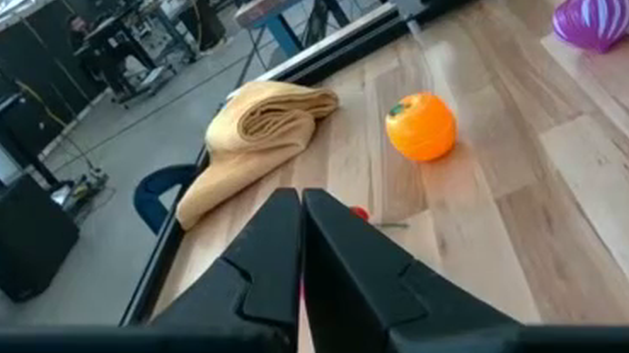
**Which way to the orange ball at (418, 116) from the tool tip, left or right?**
Right

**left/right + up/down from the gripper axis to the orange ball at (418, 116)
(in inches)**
Right by 4.4 in, down by 3.4 in

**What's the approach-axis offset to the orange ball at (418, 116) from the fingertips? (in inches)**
Roughly 11.9 in

